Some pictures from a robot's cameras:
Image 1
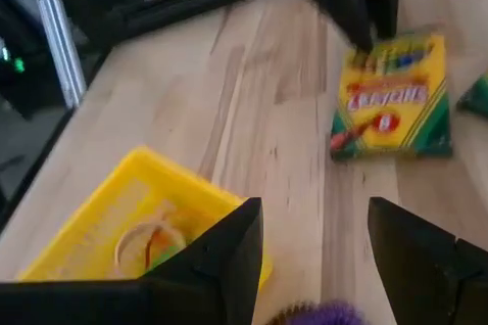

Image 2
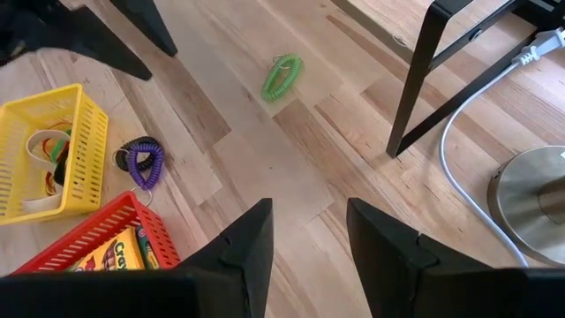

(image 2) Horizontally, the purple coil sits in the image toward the left.
